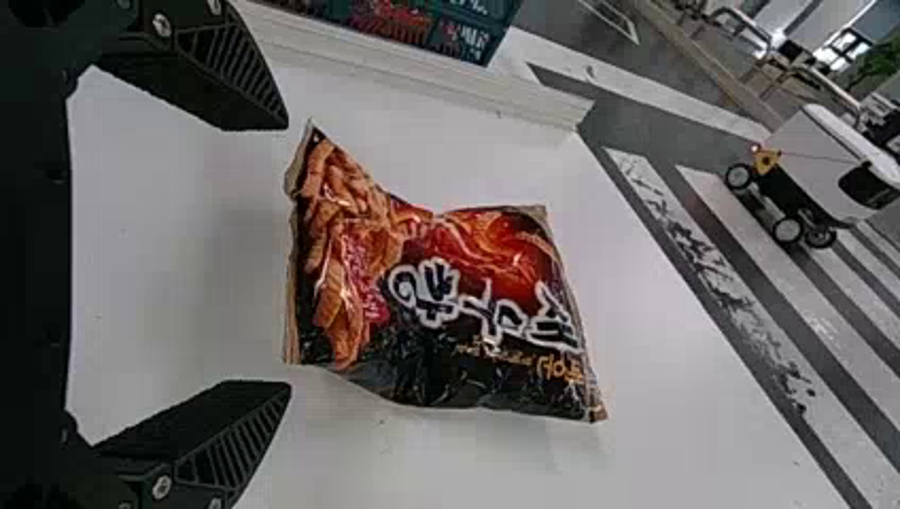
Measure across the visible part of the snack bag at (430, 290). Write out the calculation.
Real size ≈ 18.1 cm
Edges: (294, 241), (585, 347)
Size in the image = √((585 - 294)² + (347 - 241)²) = 310 px
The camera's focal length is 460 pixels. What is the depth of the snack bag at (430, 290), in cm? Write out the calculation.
Distance from the camera = focal length × real size / size in the image = 460 × 18.1 / 310 = 26.9 cm
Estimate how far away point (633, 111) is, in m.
3.483
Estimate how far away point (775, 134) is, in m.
3.153
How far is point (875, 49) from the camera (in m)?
10.568
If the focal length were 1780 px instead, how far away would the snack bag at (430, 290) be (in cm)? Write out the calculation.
Distance from the camera = focal length × real size / size in the image = 1780 × 18.1 / 310 = 103.9 cm
